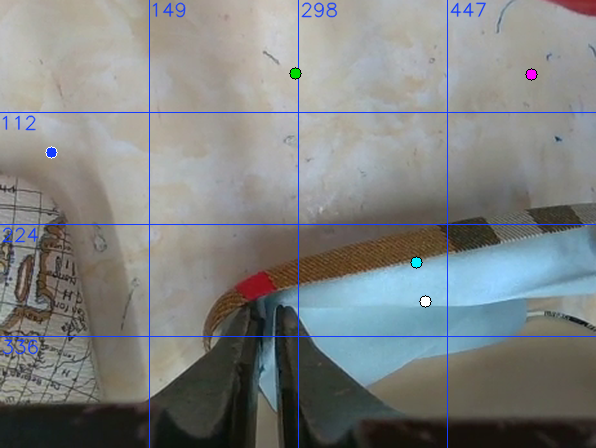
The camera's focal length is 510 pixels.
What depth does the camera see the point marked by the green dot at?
The photo places the point marked by the green dot at a depth of 19.3 centimeters.
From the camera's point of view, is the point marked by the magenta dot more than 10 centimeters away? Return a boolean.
true
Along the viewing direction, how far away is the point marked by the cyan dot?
From the lens, the point marked by the cyan dot is about 15.6 centimeters away.
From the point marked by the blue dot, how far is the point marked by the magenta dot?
The segment joining the point marked by the blue dot and the point marked by the magenta dot has a length of 19.5 centimeters.
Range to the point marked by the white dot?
Along the camera's viewing axis, the point marked by the white dot is 16.7 centimeters out.
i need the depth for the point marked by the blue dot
Along the camera's viewing axis, the point marked by the blue dot is 16.8 centimeters out.
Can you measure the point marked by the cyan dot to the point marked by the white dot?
Going straight from the point marked by the cyan dot to the point marked by the white dot covers 1.8 centimeters.
